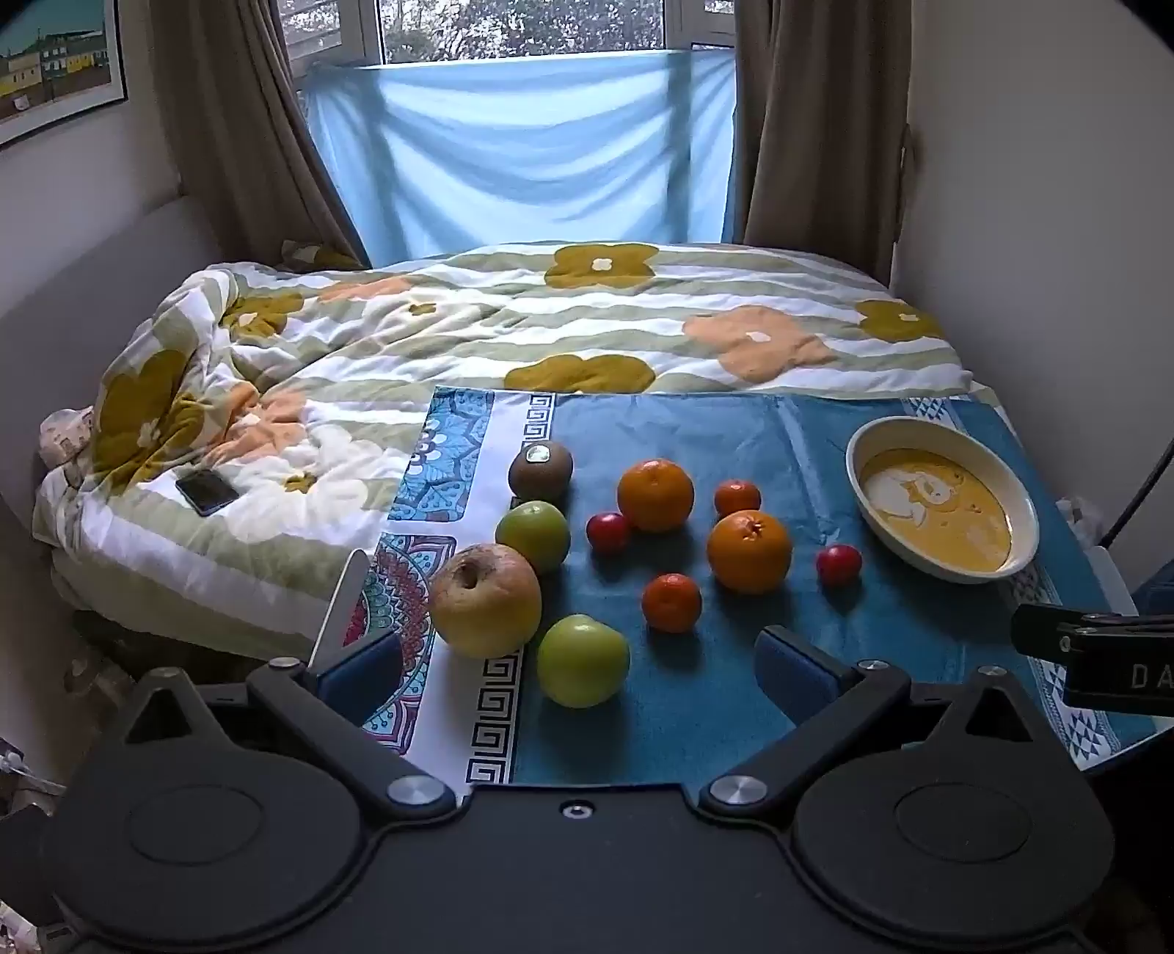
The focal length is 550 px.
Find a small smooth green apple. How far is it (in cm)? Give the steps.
Pixel: (585, 657)
Opposite edges: (540, 643), (622, 684)
Size in pixels = sqrt((622 - 540)^2 + (684 - 643)^2) = 92 px
Physical size ≈ 5.4 cm
Distance = focal length * physical size / size in pixels = 550 * 5.4 / 92 = 32.3 cm
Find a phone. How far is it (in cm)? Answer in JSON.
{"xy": [205, 488], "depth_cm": 78.2}
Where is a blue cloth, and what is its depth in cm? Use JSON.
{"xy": [585, 147], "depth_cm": 140.7}
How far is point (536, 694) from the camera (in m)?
0.336
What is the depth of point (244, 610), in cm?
66.5
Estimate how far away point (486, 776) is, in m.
0.296
